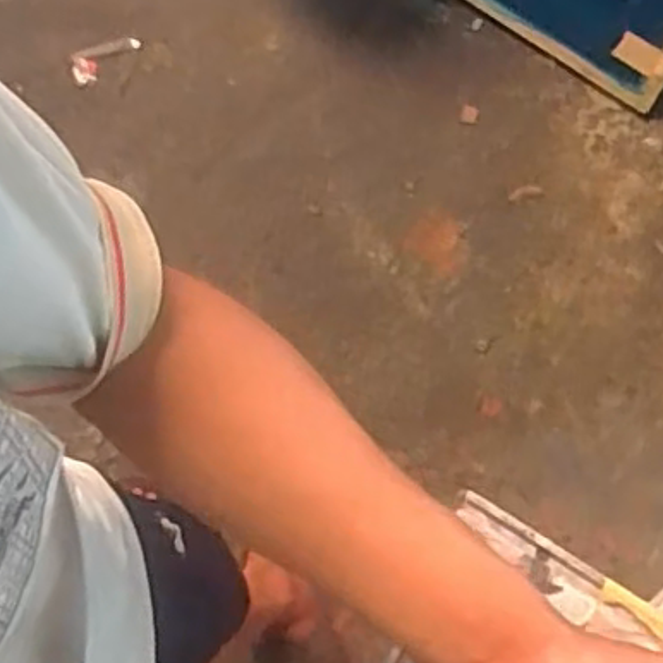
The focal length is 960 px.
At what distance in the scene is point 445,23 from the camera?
57.10 inches

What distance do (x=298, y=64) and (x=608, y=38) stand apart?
0.478 metres

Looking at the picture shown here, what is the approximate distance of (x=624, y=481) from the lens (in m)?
1.332

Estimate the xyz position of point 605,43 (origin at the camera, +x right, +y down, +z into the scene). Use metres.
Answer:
(0.407, -0.429, 1.359)

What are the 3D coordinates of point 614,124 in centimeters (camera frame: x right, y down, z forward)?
(42.8, -31.4, 139.4)

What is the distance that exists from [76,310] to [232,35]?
1221 mm

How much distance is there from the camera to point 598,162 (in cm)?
138.6

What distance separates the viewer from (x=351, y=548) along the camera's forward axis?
0.419 meters

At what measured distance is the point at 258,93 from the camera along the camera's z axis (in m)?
1.483

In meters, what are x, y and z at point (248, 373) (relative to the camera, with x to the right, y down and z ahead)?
(-0.034, 0.017, 0.430)

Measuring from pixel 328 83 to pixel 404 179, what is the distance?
19.8 centimetres

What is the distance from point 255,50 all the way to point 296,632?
838mm

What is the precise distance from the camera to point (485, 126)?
56.34 inches

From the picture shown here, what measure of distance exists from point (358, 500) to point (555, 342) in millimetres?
982

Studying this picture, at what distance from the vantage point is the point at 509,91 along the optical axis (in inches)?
56.12

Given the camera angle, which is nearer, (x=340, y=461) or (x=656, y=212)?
(x=340, y=461)

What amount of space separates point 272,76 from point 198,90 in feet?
0.384

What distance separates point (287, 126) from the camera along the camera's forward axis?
57.91 inches

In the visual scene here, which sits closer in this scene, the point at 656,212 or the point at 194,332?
the point at 194,332

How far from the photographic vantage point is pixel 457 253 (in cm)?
139.6
